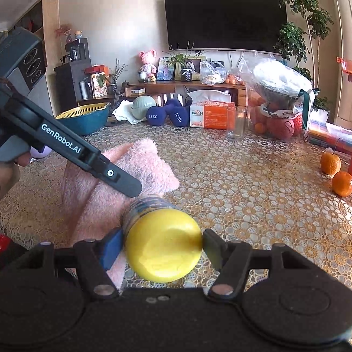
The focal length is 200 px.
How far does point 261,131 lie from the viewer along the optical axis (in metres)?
0.529

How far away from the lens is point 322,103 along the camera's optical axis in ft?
4.185

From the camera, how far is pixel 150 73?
200.1 cm

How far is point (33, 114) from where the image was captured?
10.8 cm

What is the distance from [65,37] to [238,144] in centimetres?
315.1

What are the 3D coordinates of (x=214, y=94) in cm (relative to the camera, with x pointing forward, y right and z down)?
(54.2, 11.5, -23.5)

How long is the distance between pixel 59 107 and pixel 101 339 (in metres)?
3.253

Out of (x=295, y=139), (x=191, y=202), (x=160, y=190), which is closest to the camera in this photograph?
(x=160, y=190)

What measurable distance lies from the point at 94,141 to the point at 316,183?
0.564 metres

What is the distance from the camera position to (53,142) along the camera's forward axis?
0.120 metres

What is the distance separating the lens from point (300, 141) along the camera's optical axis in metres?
0.496

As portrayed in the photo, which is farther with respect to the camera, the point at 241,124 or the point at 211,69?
the point at 211,69

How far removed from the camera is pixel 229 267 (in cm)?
6.9

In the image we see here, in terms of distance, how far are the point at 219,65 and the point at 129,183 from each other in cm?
186.3

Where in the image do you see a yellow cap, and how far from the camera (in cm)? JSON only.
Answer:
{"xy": [163, 246], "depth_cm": 11.9}

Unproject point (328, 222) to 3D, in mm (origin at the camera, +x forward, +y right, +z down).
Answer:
(234, 233, 66)

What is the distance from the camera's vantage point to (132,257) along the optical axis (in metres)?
0.115

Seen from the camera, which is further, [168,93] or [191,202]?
[168,93]
